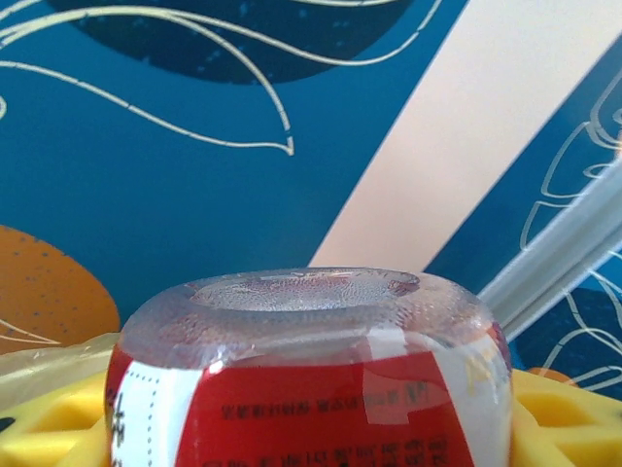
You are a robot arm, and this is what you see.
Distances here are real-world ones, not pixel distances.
Operator: Please compute the straight-line distance between point 317,161 and point 585,364.
Robot: 30 cm.
Operator: Checking: how far is the red-labelled bottle at pixel 321,410 from my camera right now?
Robot: 5 cm.
Operator: How far off is point 334,89 from whoever took this picture?
Robot: 18 cm.
Operator: Pick the farther one: point 290,124 or point 477,215.
Robot: Point 477,215.
Operator: Estimate depth: point 585,364.
Robot: 33 cm.
Operator: What's the camera depth reading for point 317,161?
Robot: 20 cm.
Operator: Nearer to camera: point 42,174, or point 185,242?
Robot: Point 42,174.
Operator: From the red-labelled bottle at pixel 321,410, how far is point 334,89?
Robot: 16 cm.
